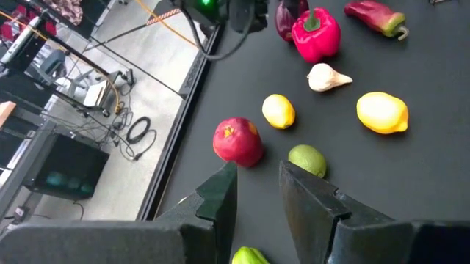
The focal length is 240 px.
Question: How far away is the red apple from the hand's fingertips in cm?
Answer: 25.1 cm.

